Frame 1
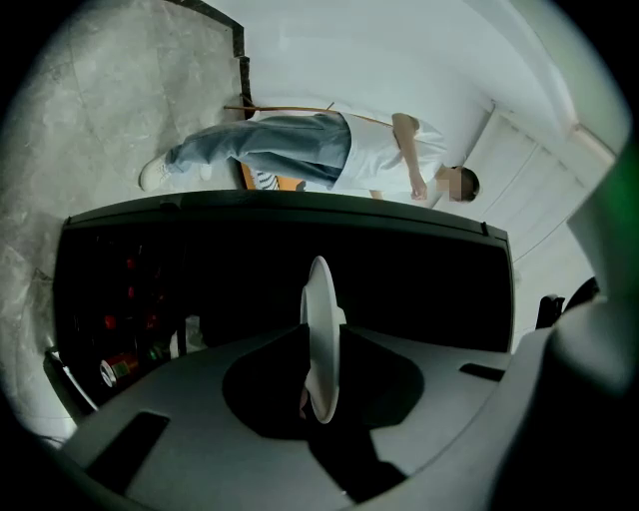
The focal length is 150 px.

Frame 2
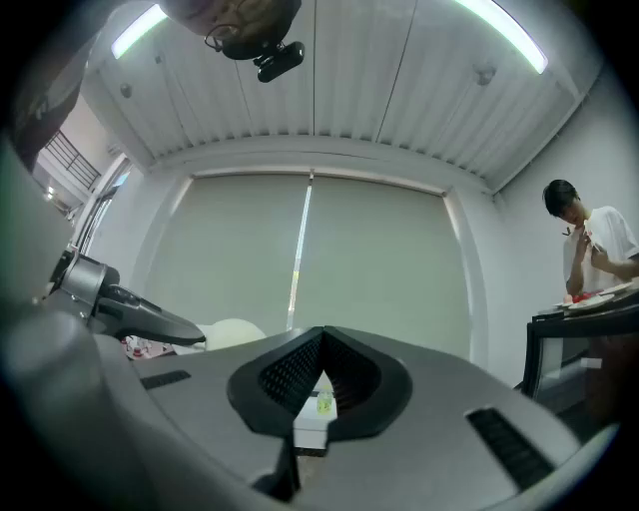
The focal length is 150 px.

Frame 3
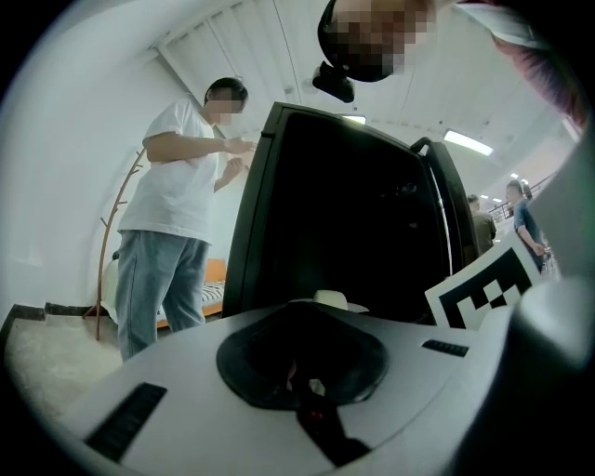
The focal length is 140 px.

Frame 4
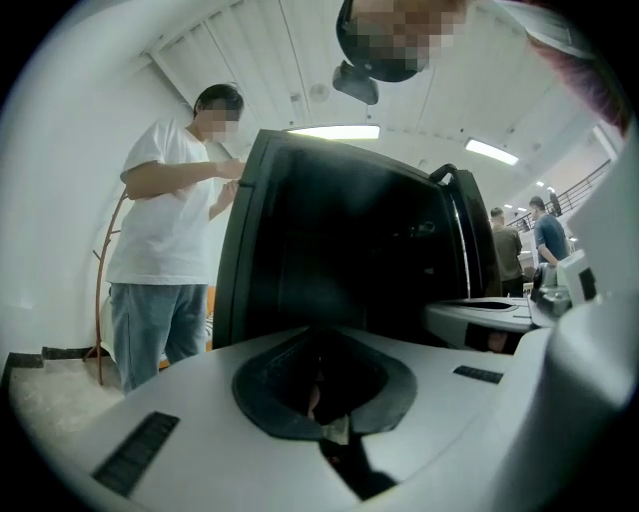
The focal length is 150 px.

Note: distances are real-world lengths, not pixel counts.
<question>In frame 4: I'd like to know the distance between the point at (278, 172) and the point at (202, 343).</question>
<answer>About 623 millimeters</answer>
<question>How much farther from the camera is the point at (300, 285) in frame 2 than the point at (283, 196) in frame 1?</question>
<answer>1053 millimeters</answer>
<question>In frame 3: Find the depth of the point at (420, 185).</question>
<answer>About 245 millimeters</answer>
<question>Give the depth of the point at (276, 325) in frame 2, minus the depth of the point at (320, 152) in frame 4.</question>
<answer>867 millimeters</answer>
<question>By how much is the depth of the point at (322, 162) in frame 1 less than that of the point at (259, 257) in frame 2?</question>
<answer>860 millimeters</answer>
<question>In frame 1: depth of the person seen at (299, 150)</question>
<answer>About 362 millimeters</answer>
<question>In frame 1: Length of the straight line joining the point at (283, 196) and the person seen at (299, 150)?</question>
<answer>About 333 millimeters</answer>
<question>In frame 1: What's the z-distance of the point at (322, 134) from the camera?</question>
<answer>About 349 millimeters</answer>
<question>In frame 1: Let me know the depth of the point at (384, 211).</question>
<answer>About 132 millimeters</answer>
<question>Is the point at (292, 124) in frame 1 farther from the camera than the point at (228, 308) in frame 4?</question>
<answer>Yes</answer>
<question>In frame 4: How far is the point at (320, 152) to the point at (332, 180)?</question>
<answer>About 49 millimeters</answer>
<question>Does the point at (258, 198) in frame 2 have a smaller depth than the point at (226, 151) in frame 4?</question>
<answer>Yes</answer>
